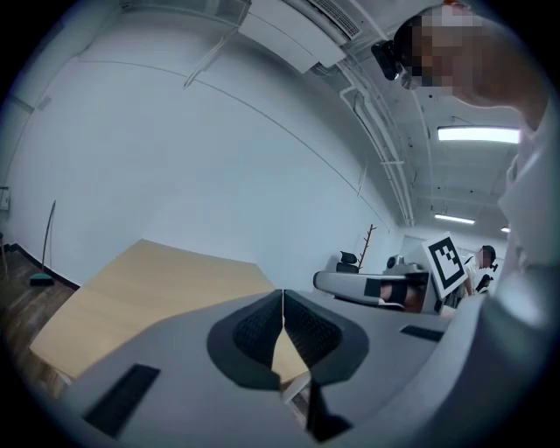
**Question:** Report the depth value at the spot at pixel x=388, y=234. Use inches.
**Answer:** 131.9 in.

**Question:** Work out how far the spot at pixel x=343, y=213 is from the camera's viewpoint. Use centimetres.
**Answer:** 189.0 cm.

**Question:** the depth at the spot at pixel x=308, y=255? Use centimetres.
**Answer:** 164.0 cm.

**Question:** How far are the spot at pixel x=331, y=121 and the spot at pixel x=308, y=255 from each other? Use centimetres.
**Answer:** 186.4 cm.

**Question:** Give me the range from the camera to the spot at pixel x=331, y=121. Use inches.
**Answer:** 58.7 in.

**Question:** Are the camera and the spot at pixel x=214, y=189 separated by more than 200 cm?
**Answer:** No.

